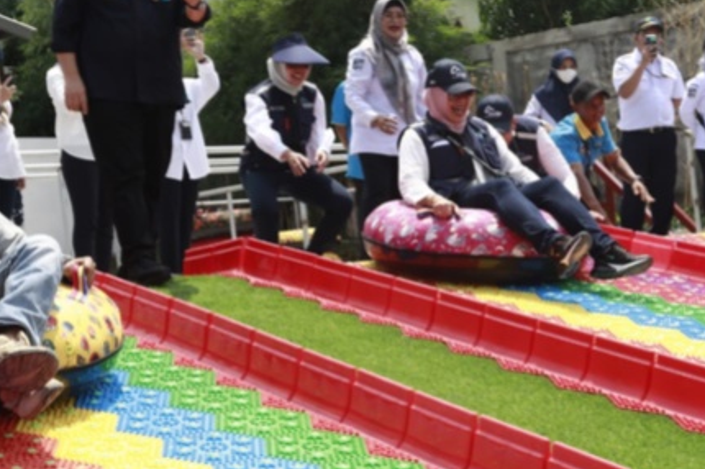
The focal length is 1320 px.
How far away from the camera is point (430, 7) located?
18901 millimetres

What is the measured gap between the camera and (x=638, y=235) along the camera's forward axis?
821cm

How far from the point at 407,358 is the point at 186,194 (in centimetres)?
243

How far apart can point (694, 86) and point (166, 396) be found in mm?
6317

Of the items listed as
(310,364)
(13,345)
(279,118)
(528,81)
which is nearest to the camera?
(13,345)

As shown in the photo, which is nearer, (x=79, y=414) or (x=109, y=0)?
(x=79, y=414)

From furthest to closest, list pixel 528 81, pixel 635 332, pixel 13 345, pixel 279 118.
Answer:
pixel 528 81 → pixel 279 118 → pixel 635 332 → pixel 13 345

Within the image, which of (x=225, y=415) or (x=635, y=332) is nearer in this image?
(x=225, y=415)

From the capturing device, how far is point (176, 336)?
576 cm

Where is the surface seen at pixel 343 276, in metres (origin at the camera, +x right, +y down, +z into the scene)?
(-0.05, 0.23, 7.10)

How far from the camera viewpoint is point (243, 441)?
4.53m

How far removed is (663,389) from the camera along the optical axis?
5.19m

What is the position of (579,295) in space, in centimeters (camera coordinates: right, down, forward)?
(122, 33, 702)

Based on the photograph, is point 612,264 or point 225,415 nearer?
point 225,415

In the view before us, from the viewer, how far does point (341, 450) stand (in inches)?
177

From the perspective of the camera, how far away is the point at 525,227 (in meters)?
7.15

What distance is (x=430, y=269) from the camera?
7.38 m

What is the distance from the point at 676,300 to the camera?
6913 millimetres

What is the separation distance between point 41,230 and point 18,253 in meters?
6.99

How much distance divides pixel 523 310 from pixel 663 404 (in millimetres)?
1602

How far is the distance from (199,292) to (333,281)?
80 cm

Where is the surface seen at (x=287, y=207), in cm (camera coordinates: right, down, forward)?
(-79, -33, 1612)

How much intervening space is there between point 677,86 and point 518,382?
5.20 m
